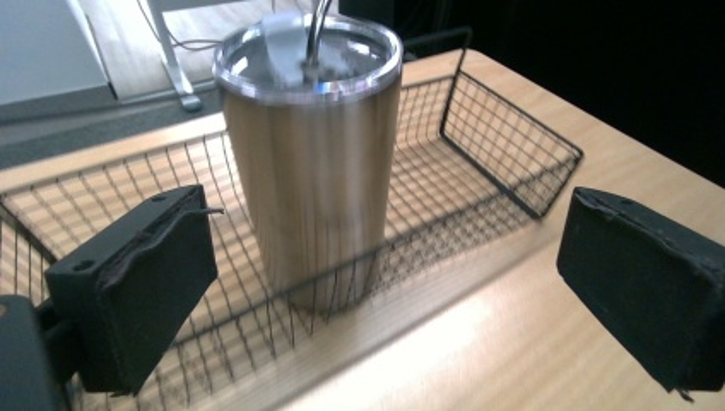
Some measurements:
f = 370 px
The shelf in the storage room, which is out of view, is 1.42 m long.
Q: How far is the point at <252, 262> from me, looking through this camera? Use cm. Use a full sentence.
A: The range from the camera to the point at <252, 262> is 30.4 centimeters.
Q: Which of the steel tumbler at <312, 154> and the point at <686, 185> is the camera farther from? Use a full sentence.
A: Of the steel tumbler at <312, 154> and the point at <686, 185>, the more remote from the camera is the point at <686, 185>.
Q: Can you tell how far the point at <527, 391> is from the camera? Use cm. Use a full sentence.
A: The camera is separated from the point at <527, 391> by 24.6 centimeters.
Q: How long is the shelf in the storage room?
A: The shelf in the storage room is 1.42 m long.
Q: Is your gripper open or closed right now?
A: It's open.
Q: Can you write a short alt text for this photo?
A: A shiny metal tumbler with a clear lid and a straw stands in a dark wire basket between two black gripper jaws.
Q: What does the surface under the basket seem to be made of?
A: It seems to be made of light-coloured wood or a wood-look laminate.
